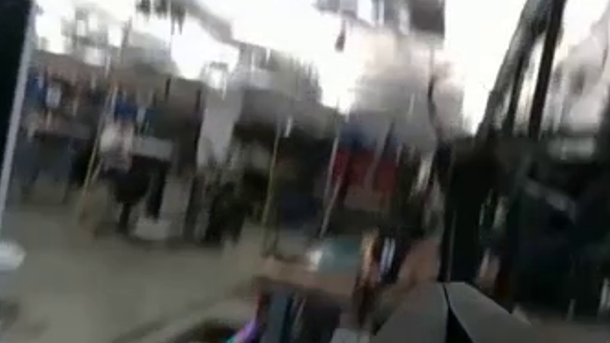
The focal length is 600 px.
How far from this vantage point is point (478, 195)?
75.9 cm

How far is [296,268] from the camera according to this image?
6.830ft

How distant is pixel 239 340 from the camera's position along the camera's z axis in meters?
2.17

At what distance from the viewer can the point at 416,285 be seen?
183.9 cm

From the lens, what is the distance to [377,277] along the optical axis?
1859 millimetres

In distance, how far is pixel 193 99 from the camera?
548.7 cm

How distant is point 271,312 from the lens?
207.8cm

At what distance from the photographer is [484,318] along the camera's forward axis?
8.3cm

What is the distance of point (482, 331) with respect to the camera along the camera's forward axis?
0.08 m
